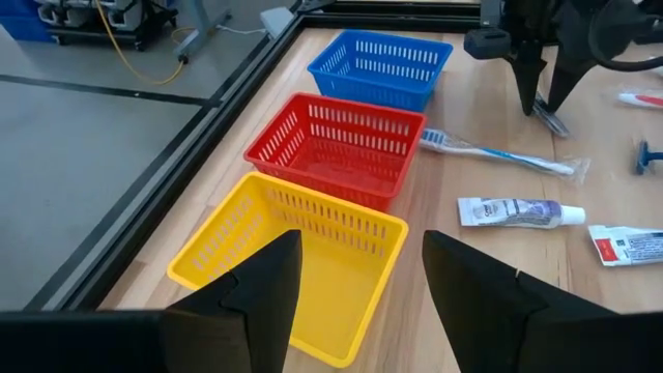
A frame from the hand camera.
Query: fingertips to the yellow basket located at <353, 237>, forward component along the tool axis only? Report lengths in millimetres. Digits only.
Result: 161
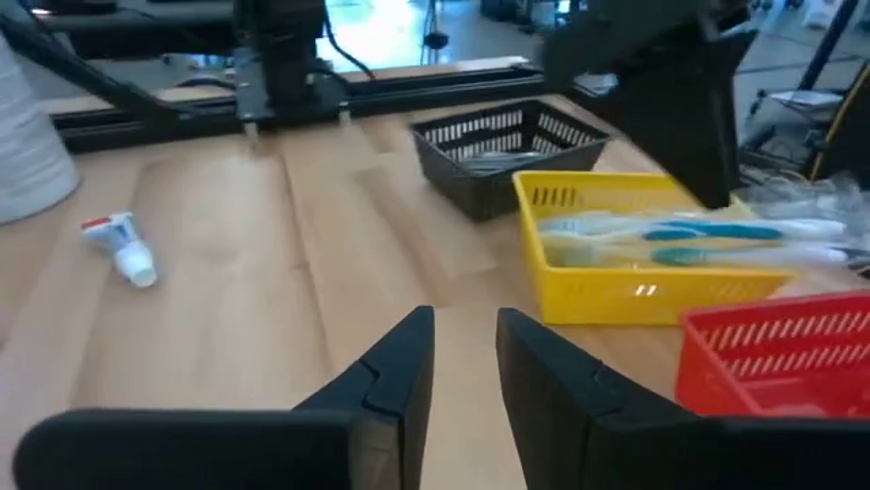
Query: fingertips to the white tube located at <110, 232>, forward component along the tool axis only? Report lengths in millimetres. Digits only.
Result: 213
